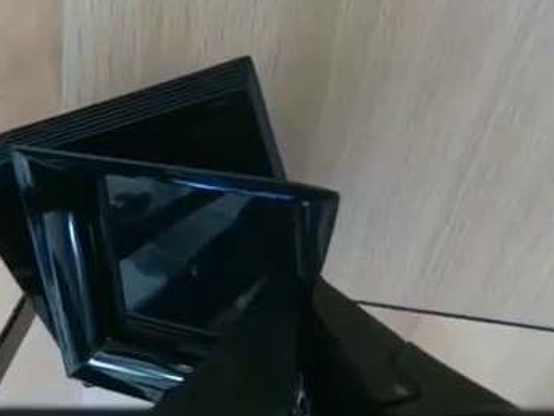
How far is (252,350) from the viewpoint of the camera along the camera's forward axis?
7.0 cm

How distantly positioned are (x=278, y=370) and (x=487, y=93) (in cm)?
16.2

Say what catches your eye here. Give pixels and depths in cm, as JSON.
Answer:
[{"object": "top square plate", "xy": [182, 254], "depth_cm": 10.4}]

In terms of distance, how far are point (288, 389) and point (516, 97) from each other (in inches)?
6.73

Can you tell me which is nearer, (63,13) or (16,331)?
(63,13)

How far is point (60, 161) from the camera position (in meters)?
0.099

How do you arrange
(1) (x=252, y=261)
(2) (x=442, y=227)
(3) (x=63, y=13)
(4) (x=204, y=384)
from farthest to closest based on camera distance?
(2) (x=442, y=227), (3) (x=63, y=13), (1) (x=252, y=261), (4) (x=204, y=384)

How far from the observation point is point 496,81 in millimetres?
193

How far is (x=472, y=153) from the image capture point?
0.206 m

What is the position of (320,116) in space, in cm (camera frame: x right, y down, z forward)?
(1.5, -3.3, 19.5)

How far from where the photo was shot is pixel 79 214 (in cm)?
10.3

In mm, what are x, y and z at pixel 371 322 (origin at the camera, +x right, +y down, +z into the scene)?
(14, 18, 81)

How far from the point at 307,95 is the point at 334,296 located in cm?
11.4

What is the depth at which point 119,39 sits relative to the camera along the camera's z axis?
178 mm

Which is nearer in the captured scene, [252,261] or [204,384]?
[204,384]

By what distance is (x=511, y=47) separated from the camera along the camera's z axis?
18.8 centimetres

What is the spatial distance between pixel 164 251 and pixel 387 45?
119 mm

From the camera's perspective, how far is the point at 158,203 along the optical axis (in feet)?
0.325
